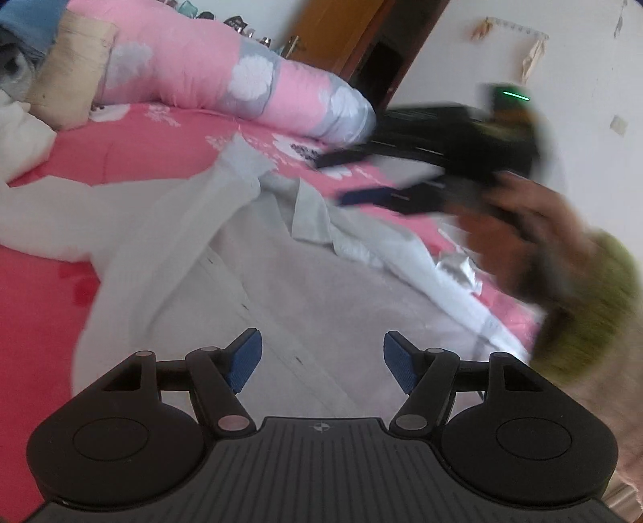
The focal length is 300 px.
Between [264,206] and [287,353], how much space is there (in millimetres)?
235

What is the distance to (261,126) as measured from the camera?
752 millimetres

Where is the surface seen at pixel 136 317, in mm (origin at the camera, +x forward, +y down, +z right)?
(175, 36, -128)

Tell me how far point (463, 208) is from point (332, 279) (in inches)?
6.70

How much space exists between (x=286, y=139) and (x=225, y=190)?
479 millimetres

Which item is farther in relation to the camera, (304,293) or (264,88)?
(264,88)

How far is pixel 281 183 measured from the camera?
43.8cm

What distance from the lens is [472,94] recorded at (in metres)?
1.41

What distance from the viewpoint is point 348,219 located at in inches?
17.38

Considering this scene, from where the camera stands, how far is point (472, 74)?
1388 mm

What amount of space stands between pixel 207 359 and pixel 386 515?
74 mm

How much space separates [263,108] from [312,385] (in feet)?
2.26

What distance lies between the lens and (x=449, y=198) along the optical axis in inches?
8.39

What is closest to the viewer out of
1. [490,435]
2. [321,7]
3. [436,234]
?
[490,435]

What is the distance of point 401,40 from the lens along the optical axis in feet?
6.96

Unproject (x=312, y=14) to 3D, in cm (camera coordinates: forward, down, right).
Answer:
(168.3, -189.3, -9.1)

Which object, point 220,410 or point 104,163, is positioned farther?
point 104,163

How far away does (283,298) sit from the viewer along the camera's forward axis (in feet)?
0.89

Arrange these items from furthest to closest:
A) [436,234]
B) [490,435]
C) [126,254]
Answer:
[436,234] → [126,254] → [490,435]

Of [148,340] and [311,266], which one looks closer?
[148,340]

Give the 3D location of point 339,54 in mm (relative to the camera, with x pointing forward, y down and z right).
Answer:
(2140, -1832, 129)

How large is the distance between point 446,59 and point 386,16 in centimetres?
120.6

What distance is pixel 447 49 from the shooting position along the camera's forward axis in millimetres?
1497
